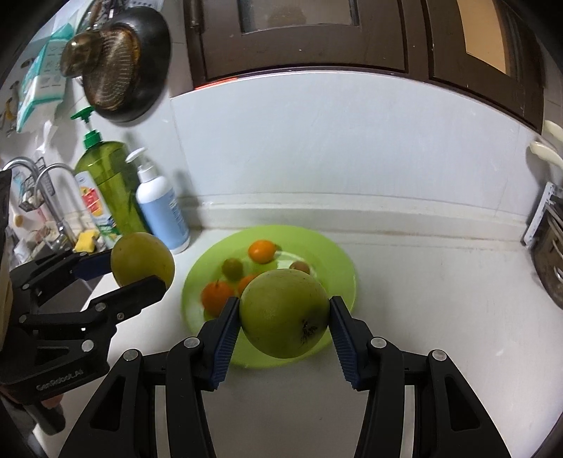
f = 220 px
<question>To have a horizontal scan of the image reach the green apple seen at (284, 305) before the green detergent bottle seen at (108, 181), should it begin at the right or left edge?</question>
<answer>right</answer>
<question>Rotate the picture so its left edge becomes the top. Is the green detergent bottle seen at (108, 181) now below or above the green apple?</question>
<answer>above</answer>
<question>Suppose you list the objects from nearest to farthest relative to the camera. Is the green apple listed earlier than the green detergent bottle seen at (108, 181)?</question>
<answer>yes</answer>
